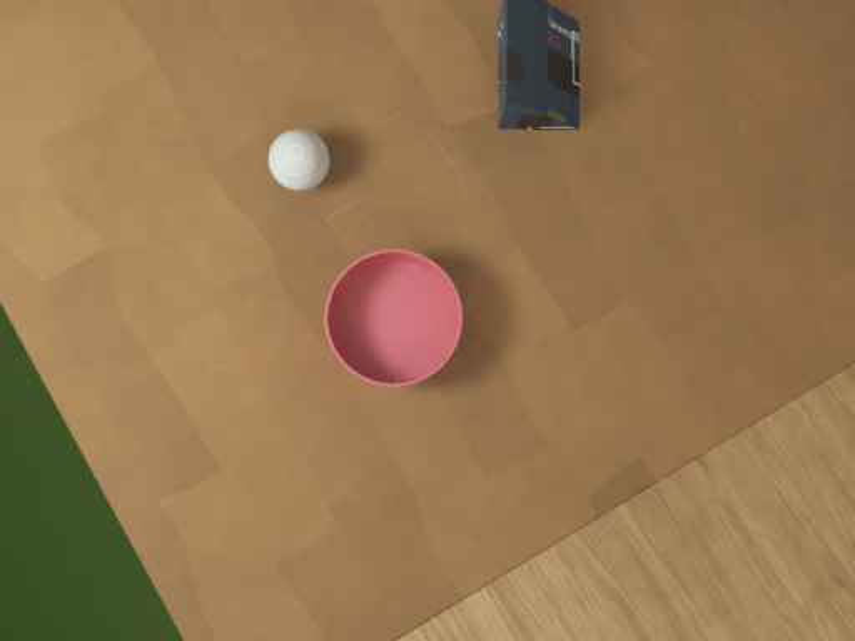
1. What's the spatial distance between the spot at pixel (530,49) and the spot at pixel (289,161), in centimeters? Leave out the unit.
18.3
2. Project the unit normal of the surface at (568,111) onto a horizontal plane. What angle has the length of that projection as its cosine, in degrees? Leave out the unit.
41
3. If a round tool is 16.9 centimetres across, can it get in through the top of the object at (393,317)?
No
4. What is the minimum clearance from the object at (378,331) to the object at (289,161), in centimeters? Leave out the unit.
6.5
